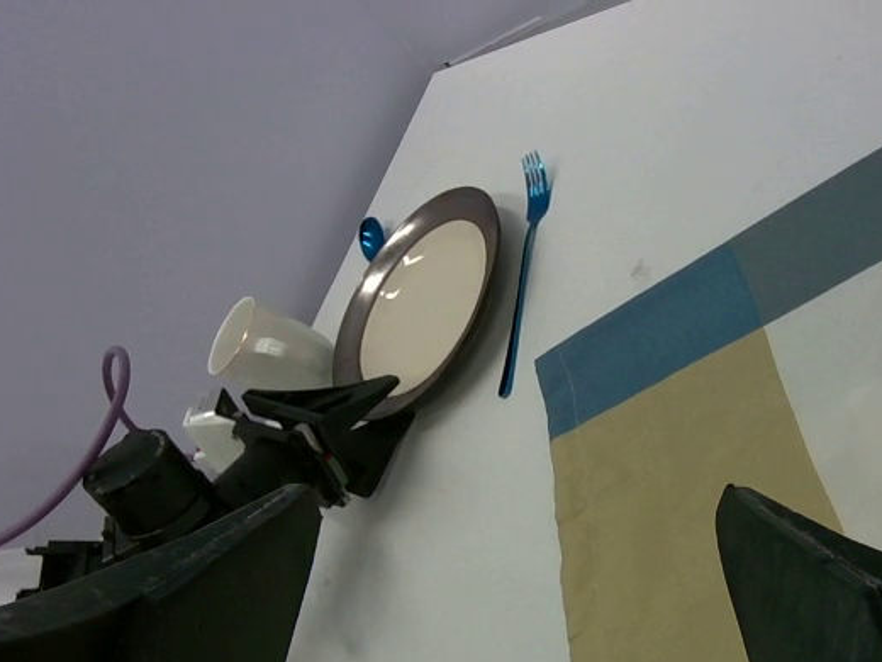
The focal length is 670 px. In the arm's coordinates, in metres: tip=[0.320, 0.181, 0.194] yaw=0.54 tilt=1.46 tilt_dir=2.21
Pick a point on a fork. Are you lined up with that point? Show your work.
Fork: pixel (540, 187)
Going straight down, the gripper lands at: (836, 643)
Gap right in the image ≈ -0.142 m
Gap up in the image ≈ 0.380 m
Image right, in the arm's axes = (cos(yaw), sin(yaw)) = (cos(0.54), sin(0.54)) = (0.858, 0.514)
Image up, in the arm's axes = (-sin(yaw), cos(yaw)) = (-0.514, 0.858)
Move = gap right * image right + gap up * image up = -0.142 * (0.858, 0.514) + 0.380 * (-0.514, 0.858) = (-0.317, 0.253) m
Target = tip + move = (0.320, 0.181) + (-0.317, 0.253) = (0.003, 0.434) m
Length of the move = sqrt((-0.317)^2 + 0.253^2) = 0.406 m
Lined up (within 0.02 m)? 0.406 >= 0.02, so no
